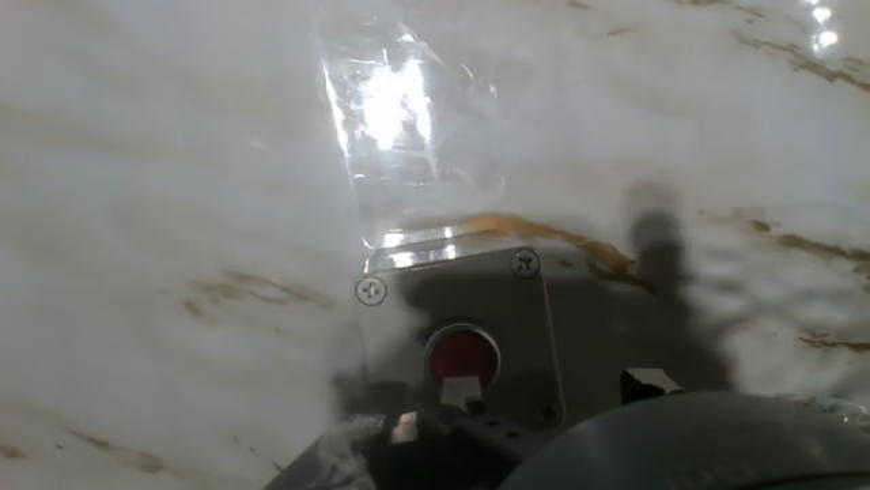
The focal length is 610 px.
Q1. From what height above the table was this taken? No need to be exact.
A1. 12 in

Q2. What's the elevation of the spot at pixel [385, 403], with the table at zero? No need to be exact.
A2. 3 in

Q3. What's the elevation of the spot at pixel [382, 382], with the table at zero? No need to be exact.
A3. 3 in

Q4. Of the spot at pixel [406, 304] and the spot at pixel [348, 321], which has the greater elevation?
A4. The spot at pixel [406, 304]

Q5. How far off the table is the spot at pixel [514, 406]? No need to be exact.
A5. 3 in

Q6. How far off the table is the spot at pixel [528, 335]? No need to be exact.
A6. 3 in

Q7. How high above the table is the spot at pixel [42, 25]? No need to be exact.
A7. 0 in

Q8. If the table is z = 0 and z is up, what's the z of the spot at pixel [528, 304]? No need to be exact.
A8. 3 in

